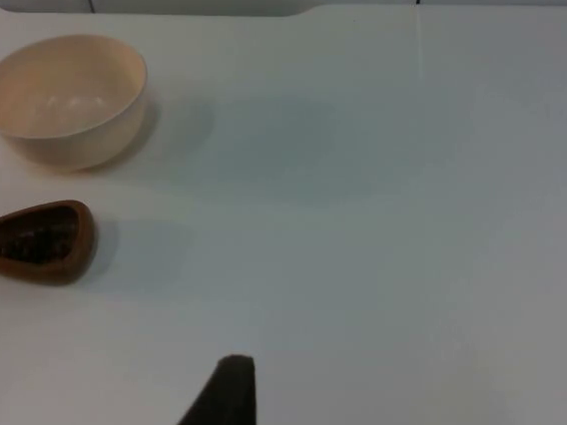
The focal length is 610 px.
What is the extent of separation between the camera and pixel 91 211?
1.706 feet

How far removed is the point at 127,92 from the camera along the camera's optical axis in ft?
1.901

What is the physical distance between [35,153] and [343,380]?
298mm

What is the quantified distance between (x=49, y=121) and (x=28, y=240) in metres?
0.143

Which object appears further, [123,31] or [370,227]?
[123,31]

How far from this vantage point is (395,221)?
1.616 ft

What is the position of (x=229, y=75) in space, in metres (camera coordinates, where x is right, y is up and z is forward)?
(-0.056, 0.142, 0.636)

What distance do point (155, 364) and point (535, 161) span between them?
357 mm

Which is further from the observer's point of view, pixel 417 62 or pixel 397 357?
pixel 417 62

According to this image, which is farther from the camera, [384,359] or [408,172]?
[408,172]

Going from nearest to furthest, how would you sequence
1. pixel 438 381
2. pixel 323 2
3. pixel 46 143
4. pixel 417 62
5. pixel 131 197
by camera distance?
pixel 438 381, pixel 46 143, pixel 131 197, pixel 417 62, pixel 323 2

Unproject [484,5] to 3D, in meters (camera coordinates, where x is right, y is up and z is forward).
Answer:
(0.231, 0.238, 0.714)

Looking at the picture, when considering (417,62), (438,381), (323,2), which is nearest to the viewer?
(438,381)

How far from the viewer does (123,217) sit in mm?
514

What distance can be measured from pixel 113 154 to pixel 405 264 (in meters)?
0.259

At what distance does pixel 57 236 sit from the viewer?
48.8 centimetres

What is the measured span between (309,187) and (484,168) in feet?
0.494

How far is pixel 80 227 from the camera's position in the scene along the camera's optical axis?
0.478 meters

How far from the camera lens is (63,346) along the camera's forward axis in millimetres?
435

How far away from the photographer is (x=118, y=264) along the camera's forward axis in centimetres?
48.2

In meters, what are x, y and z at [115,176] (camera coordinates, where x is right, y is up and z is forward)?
(-0.151, 0.033, 0.547)

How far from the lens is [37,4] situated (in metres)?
0.753

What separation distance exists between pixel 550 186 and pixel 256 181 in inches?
9.69
